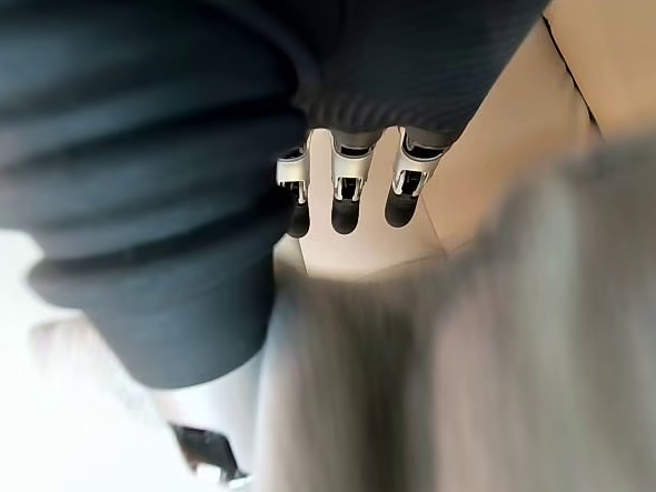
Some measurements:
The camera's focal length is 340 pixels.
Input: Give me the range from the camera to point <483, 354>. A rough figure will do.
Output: 7 centimetres.
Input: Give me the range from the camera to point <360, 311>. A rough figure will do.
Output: 8 centimetres.
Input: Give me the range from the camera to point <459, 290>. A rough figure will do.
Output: 8 centimetres.
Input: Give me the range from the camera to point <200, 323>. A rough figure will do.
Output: 6 centimetres.
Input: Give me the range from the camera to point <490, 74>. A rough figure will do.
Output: 7 centimetres.
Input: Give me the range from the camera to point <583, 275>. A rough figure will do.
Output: 7 centimetres.
